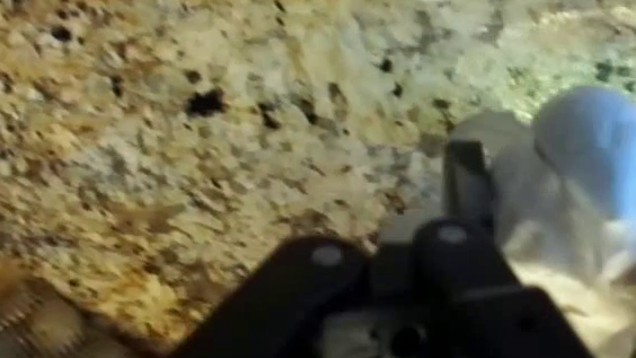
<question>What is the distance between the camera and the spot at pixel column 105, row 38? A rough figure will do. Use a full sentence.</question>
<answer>The spot at pixel column 105, row 38 has a depth from the camera of 32 cm.</answer>
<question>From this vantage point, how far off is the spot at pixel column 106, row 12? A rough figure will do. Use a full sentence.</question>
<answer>In this image, the depth of the spot at pixel column 106, row 12 is roughly 31 cm.</answer>
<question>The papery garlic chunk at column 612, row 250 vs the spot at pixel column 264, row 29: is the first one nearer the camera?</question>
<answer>yep</answer>
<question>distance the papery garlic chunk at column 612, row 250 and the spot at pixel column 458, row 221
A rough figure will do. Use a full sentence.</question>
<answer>The papery garlic chunk at column 612, row 250 and the spot at pixel column 458, row 221 are 3 cm apart.</answer>
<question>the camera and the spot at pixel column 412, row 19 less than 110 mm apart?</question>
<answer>nope</answer>
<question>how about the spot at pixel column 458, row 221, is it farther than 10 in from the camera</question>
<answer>nope</answer>
